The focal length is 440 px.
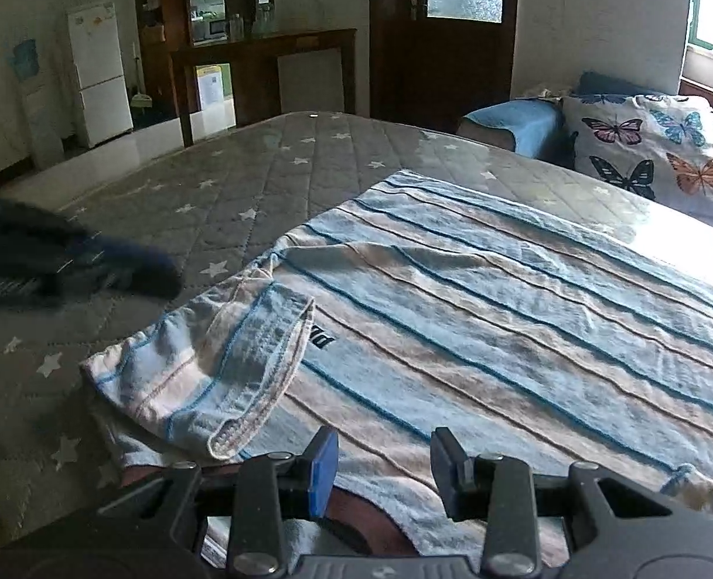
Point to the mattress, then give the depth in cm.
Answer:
(242, 191), 49.1 cm

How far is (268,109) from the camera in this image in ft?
9.61

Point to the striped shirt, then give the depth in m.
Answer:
(500,325), 0.284 m

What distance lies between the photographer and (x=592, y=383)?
0.777 ft

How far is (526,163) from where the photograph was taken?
547mm

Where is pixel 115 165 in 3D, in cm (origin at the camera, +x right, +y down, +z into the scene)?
(-191.1, -101.8, 298.5)

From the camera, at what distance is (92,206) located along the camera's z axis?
51.0 centimetres

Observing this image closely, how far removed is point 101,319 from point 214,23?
15.556 ft

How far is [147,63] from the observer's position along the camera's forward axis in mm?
3737

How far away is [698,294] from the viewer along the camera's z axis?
0.988 feet

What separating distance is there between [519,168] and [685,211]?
102.7 centimetres

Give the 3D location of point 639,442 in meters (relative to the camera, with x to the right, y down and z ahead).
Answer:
(0.159, 0.083, 0.197)

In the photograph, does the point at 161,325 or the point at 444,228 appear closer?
the point at 161,325

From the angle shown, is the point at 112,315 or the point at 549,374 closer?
the point at 549,374

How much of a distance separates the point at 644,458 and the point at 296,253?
28.3 centimetres

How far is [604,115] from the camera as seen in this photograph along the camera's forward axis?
1275 mm

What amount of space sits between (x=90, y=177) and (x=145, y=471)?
3.46 metres

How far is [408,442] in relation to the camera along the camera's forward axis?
0.689 feet

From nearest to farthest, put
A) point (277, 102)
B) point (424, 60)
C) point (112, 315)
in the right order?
point (112, 315), point (424, 60), point (277, 102)
